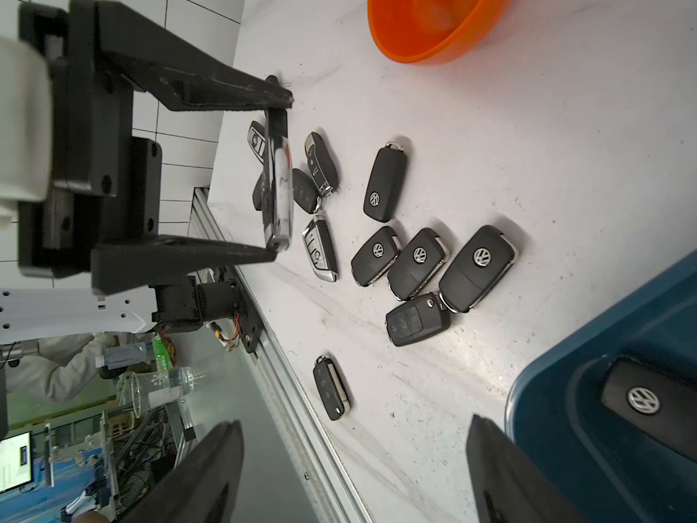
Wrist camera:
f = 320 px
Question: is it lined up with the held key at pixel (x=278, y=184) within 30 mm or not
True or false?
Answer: false

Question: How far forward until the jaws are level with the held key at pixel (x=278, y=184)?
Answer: The held key at pixel (x=278, y=184): 3.9 in.

